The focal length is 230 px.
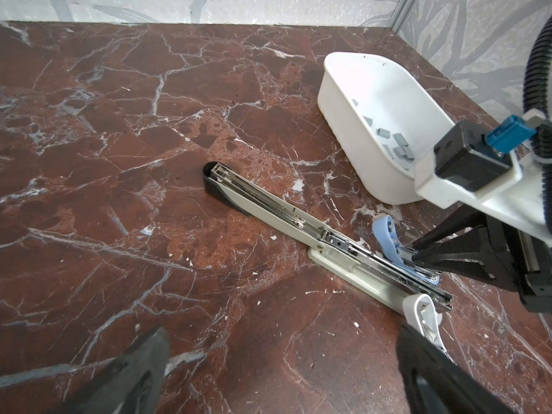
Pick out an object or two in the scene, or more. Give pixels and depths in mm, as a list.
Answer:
- white tub (345, 118): 317 mm
- long stapler (274, 209): 240 mm

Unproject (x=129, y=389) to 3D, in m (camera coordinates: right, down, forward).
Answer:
(-0.046, 0.053, 0.074)

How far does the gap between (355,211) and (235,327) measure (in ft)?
0.625

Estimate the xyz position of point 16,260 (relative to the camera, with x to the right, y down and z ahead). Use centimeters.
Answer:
(-21.0, 4.0, 19.4)

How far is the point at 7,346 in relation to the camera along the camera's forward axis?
16.7 centimetres

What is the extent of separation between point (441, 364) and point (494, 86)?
2.564 ft

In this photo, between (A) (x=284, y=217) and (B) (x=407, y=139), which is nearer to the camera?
(A) (x=284, y=217)

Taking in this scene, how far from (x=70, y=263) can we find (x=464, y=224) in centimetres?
34.3

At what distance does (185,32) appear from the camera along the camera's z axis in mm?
412

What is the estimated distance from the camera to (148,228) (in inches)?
9.00

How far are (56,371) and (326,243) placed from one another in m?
0.226

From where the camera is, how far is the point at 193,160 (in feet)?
0.920

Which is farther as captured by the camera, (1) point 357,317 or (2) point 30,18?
(2) point 30,18

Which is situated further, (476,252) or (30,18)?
(30,18)

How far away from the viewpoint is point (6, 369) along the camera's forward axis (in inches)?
6.36

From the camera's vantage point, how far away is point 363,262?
0.231m

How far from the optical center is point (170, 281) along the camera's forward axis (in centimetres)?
21.0

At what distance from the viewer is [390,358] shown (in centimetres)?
21.8
